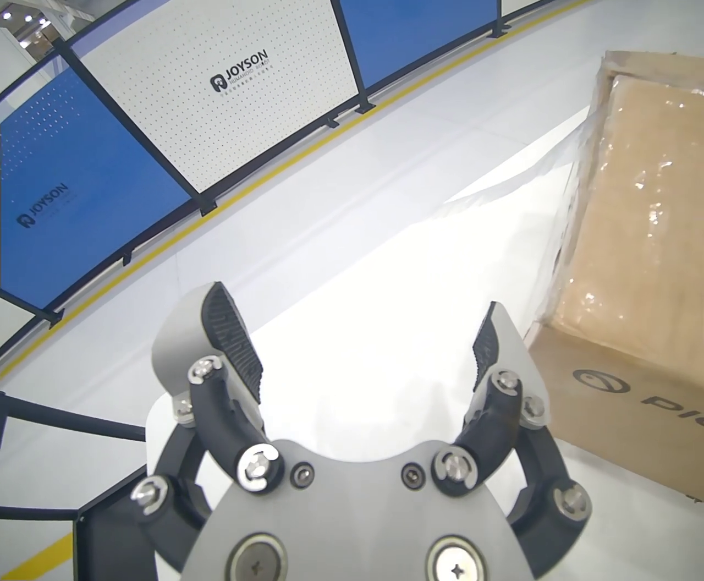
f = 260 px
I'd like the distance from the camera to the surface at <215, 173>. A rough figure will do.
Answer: Roughly 1.88 meters.
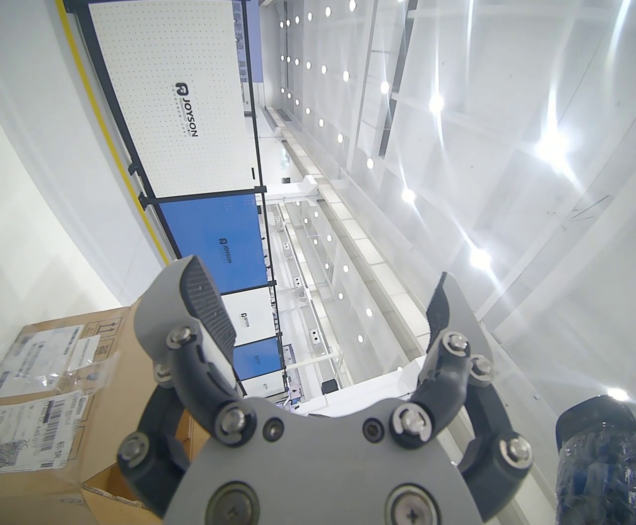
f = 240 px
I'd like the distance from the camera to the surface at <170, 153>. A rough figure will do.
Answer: Roughly 2.02 meters.
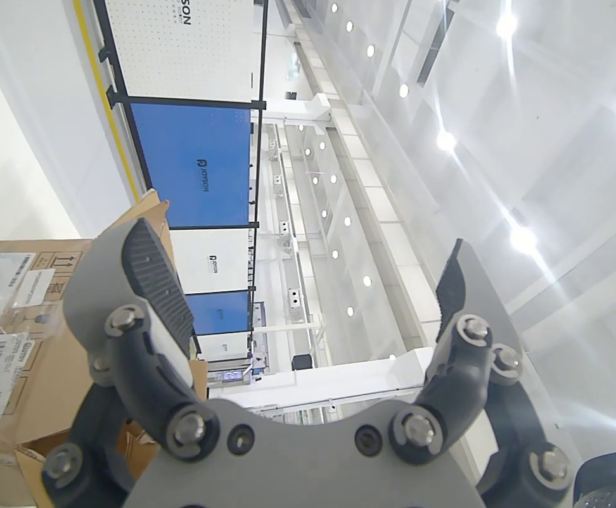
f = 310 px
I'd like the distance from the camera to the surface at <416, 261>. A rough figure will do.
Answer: Roughly 6.21 meters.
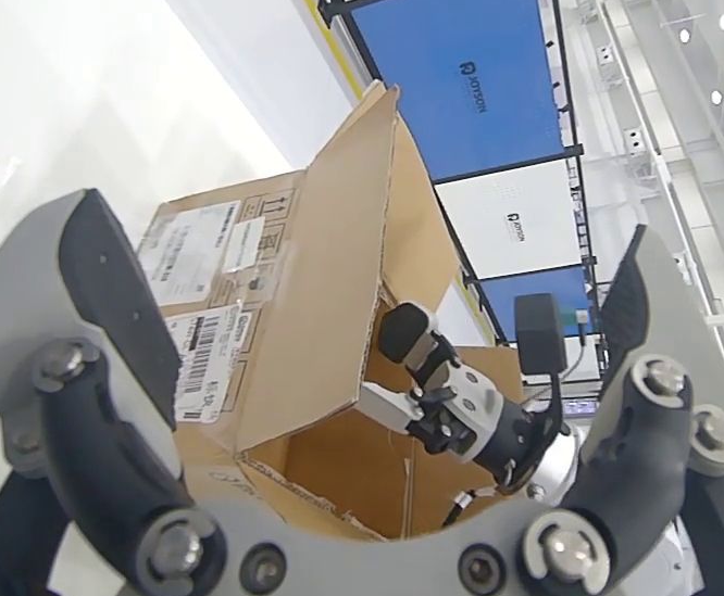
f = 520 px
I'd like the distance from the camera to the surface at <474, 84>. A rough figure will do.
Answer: Roughly 2.81 meters.
